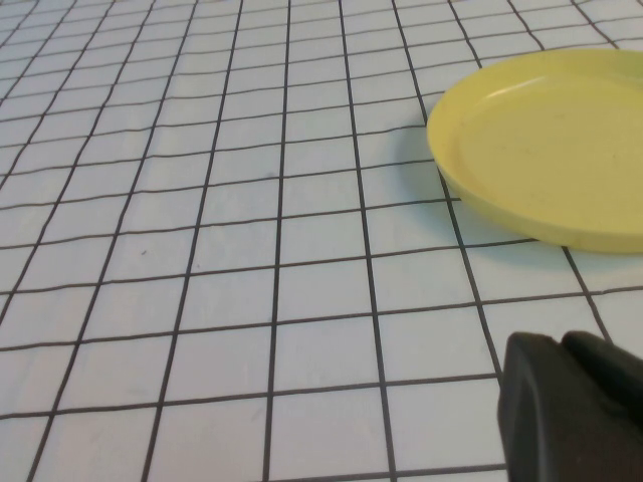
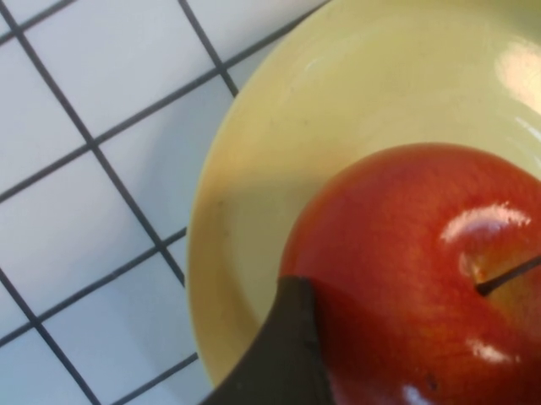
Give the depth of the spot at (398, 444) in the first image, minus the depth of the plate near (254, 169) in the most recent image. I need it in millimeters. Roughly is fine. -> 54 mm
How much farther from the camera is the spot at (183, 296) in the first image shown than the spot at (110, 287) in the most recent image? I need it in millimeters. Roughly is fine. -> 124 mm
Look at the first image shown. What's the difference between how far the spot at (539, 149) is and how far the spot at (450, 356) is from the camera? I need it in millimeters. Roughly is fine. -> 91 mm
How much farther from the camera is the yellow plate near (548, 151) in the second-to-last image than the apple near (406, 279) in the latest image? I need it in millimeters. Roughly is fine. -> 260 mm
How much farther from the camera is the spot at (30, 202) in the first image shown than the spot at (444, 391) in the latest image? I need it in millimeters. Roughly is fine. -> 314 mm
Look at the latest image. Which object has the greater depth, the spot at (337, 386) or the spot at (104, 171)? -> The spot at (104, 171)
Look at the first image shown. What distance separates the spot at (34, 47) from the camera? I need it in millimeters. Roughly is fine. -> 608 mm
